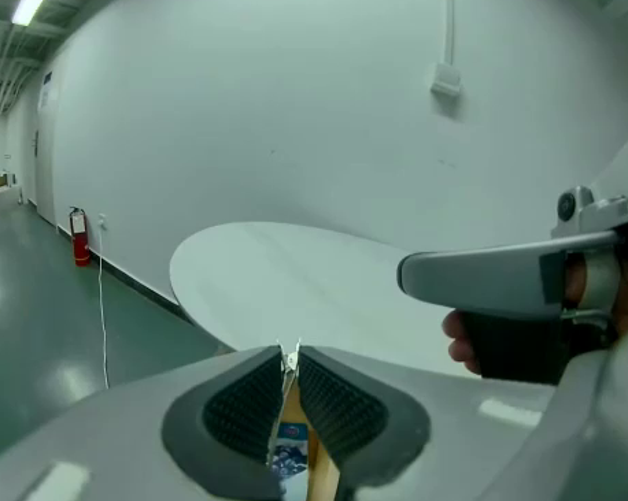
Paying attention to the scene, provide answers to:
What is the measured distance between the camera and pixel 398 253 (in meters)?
0.605

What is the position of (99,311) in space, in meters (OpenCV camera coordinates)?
(-1.230, 0.375, 0.810)

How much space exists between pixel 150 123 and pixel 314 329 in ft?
3.741

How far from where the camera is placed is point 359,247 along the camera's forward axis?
1.899ft

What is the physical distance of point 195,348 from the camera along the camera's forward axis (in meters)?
0.903

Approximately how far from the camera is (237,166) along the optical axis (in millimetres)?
705

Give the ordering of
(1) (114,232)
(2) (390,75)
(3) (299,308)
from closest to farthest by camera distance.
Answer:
(3) (299,308), (2) (390,75), (1) (114,232)

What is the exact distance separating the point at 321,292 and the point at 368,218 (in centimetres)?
44.8

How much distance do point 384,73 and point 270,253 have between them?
0.664 m

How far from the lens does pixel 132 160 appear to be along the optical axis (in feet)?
2.555

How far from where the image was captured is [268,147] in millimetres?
666

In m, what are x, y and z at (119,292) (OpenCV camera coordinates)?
(-1.233, 0.285, 0.985)

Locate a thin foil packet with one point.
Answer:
(288, 451)

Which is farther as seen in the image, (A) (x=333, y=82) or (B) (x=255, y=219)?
(B) (x=255, y=219)

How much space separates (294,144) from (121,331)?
1.249 metres

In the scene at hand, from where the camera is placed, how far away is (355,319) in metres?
0.259

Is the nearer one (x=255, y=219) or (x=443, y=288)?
(x=443, y=288)

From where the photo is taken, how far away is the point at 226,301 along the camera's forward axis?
0.226 metres
